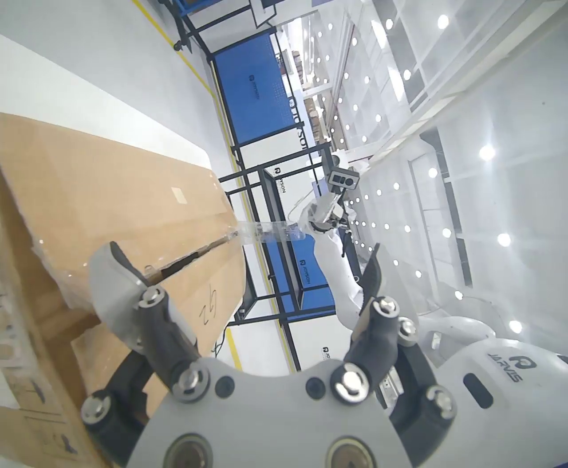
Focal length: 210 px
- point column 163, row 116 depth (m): 1.69
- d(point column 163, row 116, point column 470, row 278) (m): 5.58
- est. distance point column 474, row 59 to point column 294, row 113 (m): 2.93
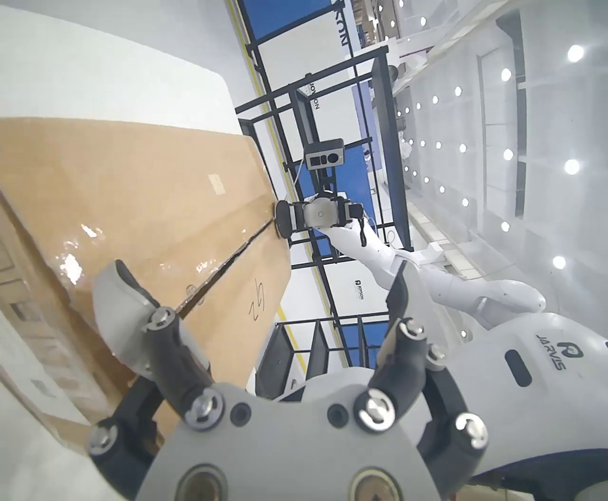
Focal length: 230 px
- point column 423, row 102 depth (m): 4.47
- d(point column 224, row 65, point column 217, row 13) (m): 0.55
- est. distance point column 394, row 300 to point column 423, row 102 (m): 6.01
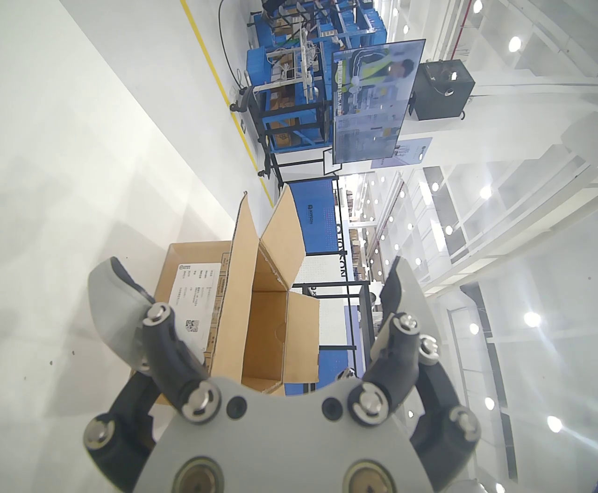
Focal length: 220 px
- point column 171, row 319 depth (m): 0.08
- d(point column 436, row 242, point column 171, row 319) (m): 6.12
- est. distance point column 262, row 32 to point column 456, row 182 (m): 4.46
